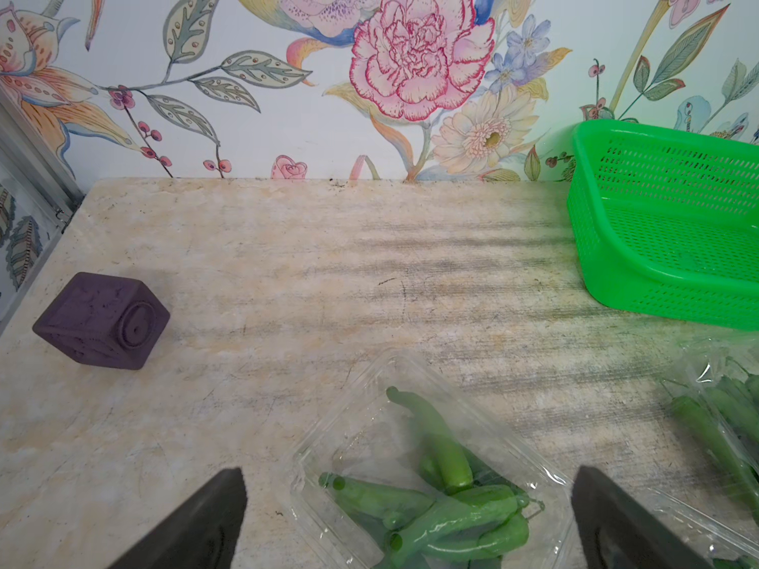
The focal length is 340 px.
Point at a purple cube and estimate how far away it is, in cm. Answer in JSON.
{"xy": [103, 321], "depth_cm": 26.9}
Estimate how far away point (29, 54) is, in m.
0.332
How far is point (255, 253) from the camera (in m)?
0.387
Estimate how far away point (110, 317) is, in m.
0.271
